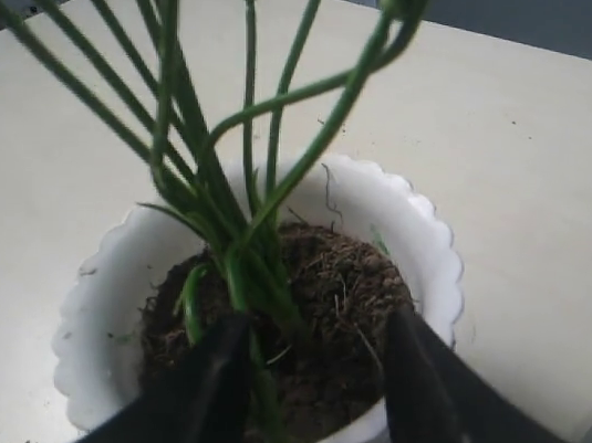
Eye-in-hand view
How far past the fingertips, in the pointing direction, is the soil at (335, 294)? Around 72 mm to go.
Lateral shift needed to align the end effector with the soil at (335, 294)? About 6 mm to the right.
